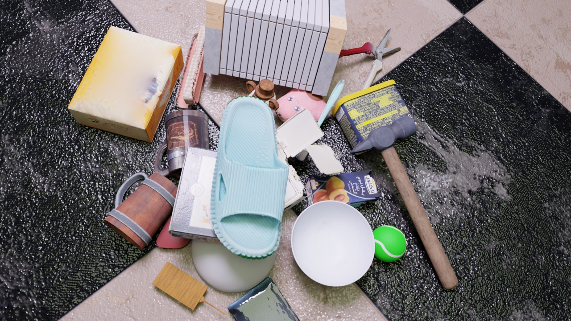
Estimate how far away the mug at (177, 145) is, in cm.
75.4
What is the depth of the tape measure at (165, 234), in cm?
71.6
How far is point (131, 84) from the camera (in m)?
0.738
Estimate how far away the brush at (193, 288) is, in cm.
68.5
